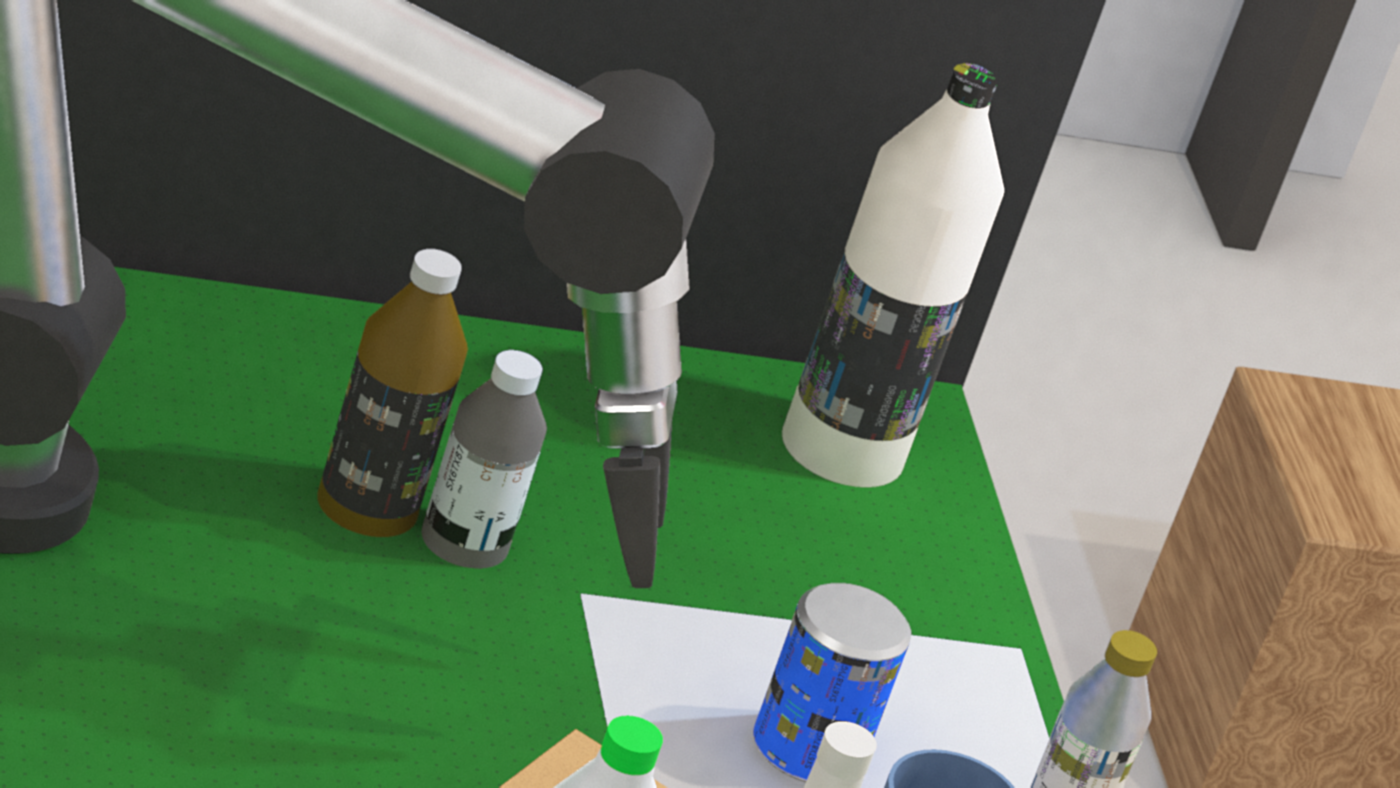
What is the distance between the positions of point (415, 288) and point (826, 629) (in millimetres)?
340

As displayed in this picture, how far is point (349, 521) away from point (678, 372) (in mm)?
307

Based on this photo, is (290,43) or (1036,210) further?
(1036,210)

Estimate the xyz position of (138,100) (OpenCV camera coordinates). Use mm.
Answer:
(-378, -198, 3291)

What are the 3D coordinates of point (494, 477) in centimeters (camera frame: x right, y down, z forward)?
(-13.2, 5.3, 313.0)

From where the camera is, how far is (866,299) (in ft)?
10.798

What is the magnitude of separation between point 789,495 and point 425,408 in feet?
1.078

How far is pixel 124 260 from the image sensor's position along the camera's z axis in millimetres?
3366

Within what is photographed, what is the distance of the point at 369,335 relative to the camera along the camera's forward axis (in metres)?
3.107

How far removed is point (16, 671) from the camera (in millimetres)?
2960

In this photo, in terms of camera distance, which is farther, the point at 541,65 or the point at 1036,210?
the point at 1036,210

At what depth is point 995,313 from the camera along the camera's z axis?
17.588ft

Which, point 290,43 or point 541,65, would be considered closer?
point 290,43

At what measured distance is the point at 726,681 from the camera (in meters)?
3.145

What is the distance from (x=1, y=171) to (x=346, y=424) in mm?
325

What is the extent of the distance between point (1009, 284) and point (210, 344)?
2228mm

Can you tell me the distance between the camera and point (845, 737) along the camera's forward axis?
107.92 inches

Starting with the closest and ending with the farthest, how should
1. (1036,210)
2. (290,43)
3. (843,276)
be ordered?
(290,43)
(843,276)
(1036,210)

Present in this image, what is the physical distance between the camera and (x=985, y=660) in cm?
324.2

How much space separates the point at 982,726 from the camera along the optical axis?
10.436ft

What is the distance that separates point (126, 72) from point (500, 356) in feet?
1.174

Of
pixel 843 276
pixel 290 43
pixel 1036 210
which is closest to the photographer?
pixel 290 43

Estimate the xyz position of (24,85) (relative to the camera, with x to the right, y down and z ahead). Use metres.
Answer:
(-0.401, -0.183, 2.901)
